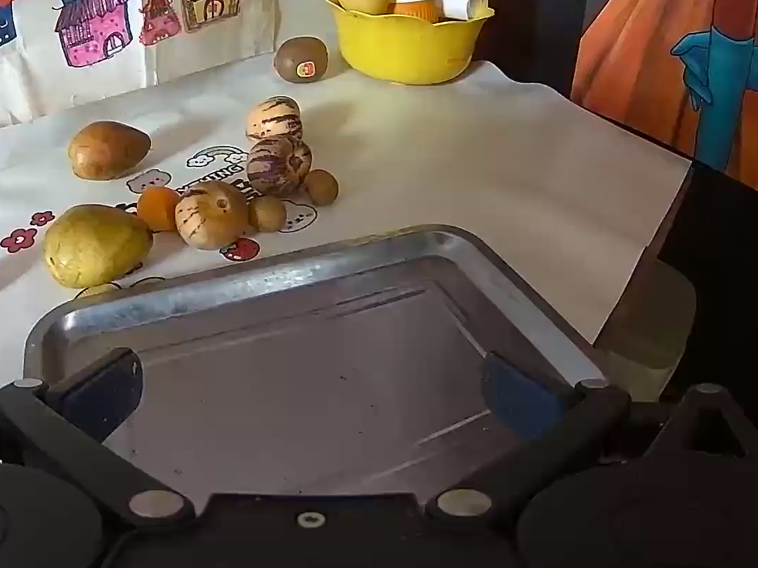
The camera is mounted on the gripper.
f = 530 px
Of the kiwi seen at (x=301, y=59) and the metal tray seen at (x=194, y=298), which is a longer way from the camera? the kiwi
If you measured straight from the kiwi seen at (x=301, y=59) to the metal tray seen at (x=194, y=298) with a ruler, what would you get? approximately 37.4 cm
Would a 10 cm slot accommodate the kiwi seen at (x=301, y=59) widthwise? yes
